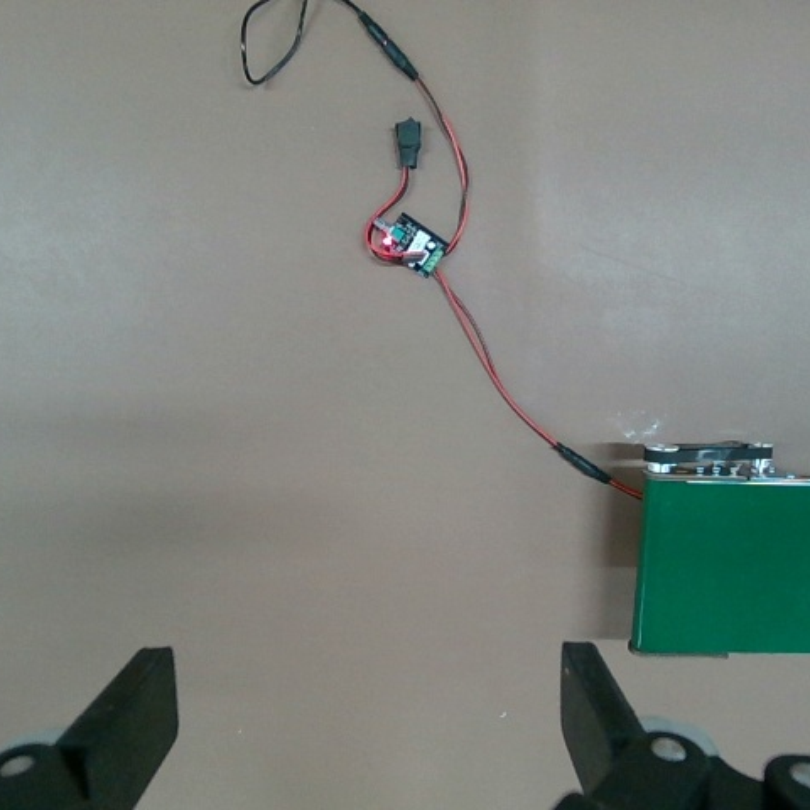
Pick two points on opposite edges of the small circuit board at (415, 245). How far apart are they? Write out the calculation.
Real span ~ 5.2 cm
Edges: (389, 226), (438, 262)
Span in pixels = sqrt((438 - 389)**2 + (262 - 226)**2) = 61 px
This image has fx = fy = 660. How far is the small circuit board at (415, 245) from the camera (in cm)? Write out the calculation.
Depth = focal length * real span / span in pixels = 660 * 5.2 / 61 = 56.3 cm
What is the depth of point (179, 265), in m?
0.564
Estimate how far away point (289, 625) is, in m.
0.611
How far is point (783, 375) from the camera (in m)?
0.593
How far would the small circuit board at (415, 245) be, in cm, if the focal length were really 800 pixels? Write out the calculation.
Depth = focal length * real span / span in pixels = 800 * 5.2 / 61 = 68.2 cm
